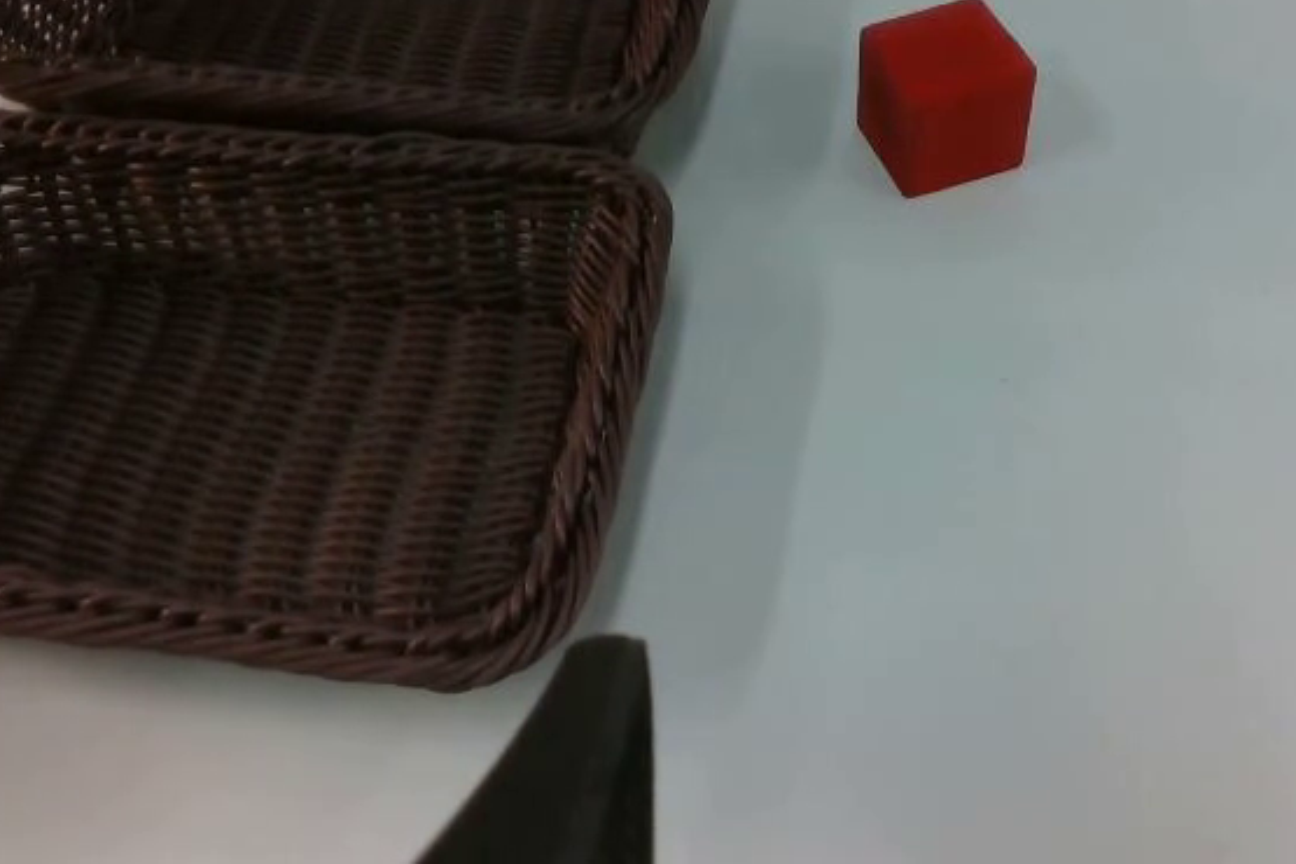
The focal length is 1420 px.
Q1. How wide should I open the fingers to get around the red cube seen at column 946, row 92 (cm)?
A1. 7 centimetres

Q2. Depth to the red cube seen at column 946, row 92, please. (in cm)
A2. 51 centimetres

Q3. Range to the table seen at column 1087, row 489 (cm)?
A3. 45 centimetres

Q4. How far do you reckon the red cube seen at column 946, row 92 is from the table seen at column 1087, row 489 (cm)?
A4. 15 centimetres

